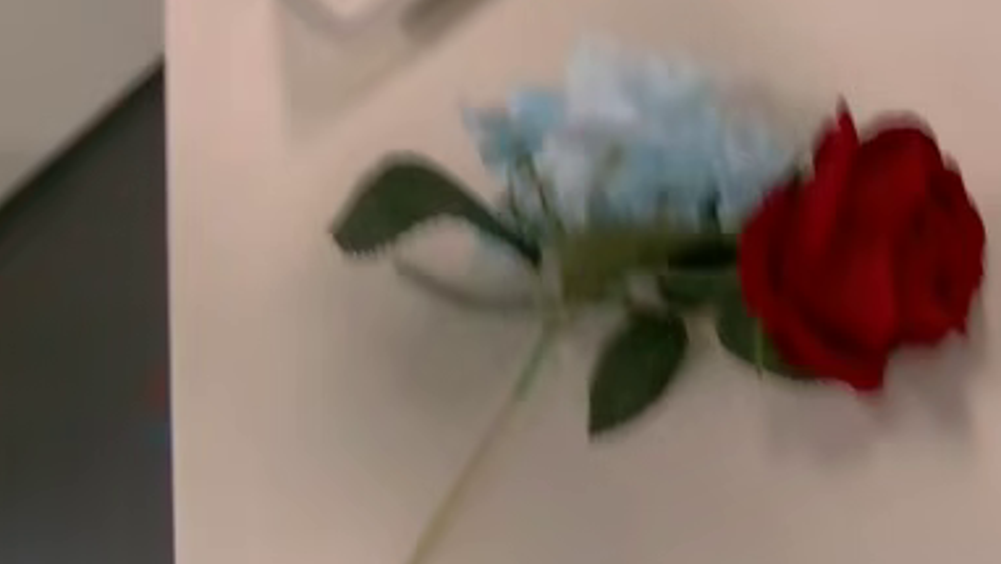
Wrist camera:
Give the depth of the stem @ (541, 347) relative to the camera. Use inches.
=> 17.7
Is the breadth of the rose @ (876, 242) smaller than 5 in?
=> Yes
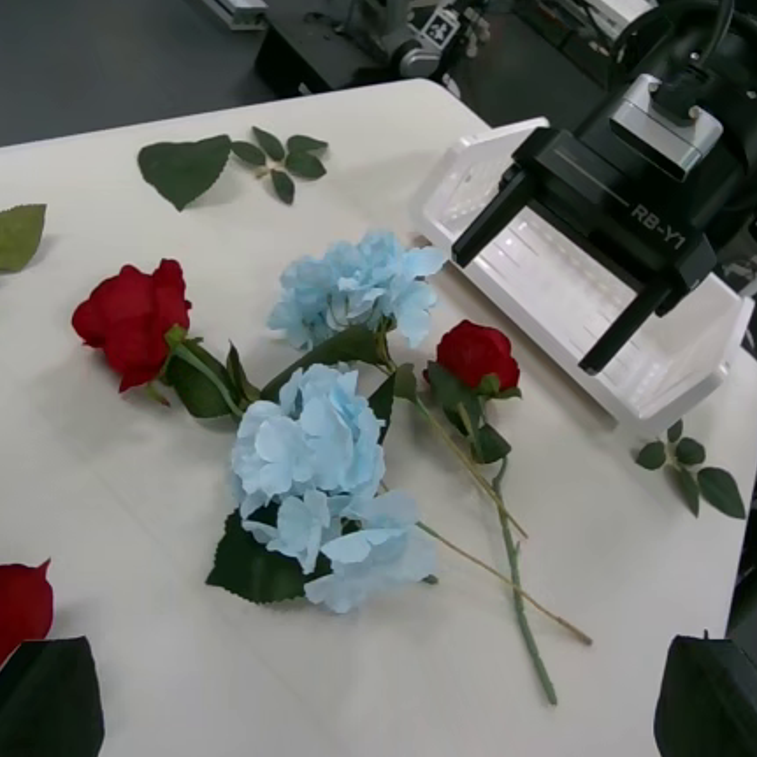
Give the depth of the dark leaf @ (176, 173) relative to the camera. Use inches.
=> 25.0
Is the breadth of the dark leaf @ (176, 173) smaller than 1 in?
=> No
